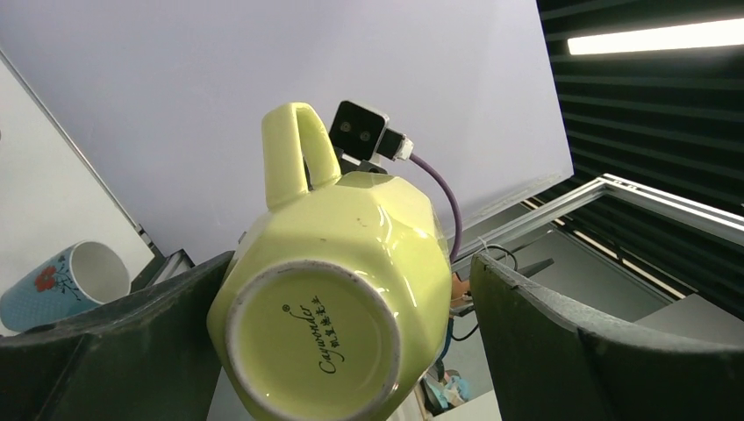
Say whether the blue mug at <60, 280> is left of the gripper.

Yes.

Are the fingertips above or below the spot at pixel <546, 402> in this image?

Above.

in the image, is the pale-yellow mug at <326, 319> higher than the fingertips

No.

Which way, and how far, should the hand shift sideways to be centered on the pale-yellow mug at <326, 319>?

Left 0.5 centimeters.

